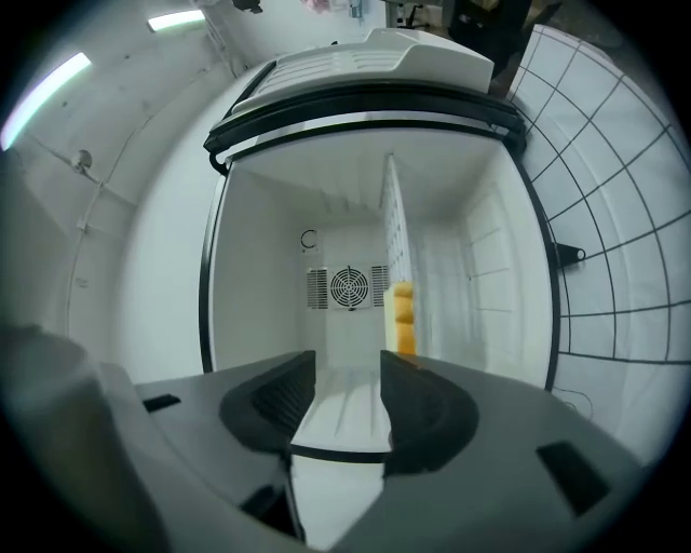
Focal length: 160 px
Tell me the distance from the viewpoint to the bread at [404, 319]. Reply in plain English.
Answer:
I'd say 148 mm.
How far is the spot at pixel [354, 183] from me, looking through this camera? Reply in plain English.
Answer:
The depth is 257 mm.
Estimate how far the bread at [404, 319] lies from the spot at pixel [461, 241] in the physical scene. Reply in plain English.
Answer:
roughly 276 mm
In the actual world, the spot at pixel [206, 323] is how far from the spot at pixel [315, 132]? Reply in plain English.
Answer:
That's roughly 279 mm.
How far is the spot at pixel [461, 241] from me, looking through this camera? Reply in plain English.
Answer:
That's 307 mm.
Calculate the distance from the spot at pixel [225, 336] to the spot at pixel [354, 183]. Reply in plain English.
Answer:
Roughly 306 mm in a straight line.
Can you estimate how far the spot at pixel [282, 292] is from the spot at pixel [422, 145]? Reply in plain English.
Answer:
That's roughly 352 mm.
